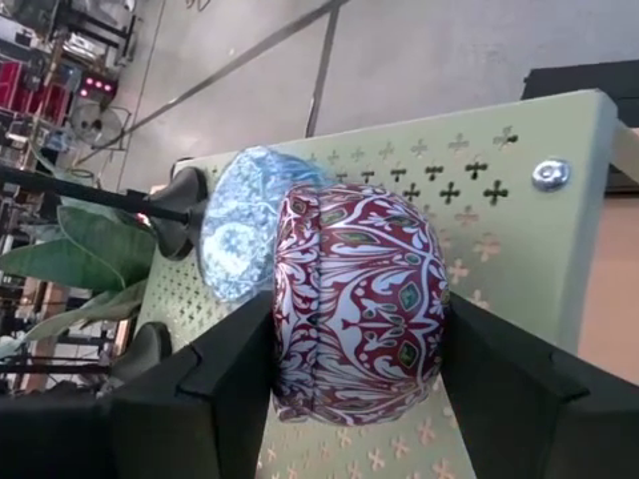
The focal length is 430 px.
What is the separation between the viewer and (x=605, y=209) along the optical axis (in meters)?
0.220

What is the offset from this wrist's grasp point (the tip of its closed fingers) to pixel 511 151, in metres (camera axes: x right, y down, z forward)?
(0.043, -0.043, 0.011)

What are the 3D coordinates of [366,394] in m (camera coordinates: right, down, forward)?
(0.010, 0.032, 0.090)

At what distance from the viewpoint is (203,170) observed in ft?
1.001

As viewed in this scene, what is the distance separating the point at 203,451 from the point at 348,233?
0.168ft

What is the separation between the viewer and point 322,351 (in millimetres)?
87

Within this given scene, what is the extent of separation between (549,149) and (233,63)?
3.075m

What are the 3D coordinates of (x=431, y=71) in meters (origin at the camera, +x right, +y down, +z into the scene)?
(0.390, -0.585, 1.492)

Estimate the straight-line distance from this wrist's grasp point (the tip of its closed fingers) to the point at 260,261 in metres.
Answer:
0.046

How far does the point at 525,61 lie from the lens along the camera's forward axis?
48.20 inches

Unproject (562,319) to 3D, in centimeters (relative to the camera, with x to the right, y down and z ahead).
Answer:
(5.7, 1.9, 10.2)

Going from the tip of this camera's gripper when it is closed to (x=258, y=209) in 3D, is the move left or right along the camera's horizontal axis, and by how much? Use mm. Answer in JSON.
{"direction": "left", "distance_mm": 31}

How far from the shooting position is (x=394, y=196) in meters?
0.105

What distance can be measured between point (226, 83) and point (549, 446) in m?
3.116

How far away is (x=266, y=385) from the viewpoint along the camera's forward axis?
0.291 ft

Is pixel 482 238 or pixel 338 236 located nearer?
pixel 338 236

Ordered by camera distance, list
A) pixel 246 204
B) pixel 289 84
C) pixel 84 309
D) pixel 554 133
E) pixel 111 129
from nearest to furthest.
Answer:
1. pixel 554 133
2. pixel 246 204
3. pixel 84 309
4. pixel 289 84
5. pixel 111 129

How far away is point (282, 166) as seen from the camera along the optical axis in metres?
0.152

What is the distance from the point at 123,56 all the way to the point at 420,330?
619.9 cm

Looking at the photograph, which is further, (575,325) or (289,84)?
(289,84)

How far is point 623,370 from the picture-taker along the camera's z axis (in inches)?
7.90

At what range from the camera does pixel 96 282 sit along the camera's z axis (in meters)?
0.357

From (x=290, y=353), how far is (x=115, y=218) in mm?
304

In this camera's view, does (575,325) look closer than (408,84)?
Yes

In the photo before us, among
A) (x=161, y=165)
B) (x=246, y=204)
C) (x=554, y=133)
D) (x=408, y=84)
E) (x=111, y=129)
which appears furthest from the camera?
(x=111, y=129)

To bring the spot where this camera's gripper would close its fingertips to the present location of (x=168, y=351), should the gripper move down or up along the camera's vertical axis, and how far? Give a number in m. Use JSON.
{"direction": "down", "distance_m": 0.055}

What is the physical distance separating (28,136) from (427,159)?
588.0 cm
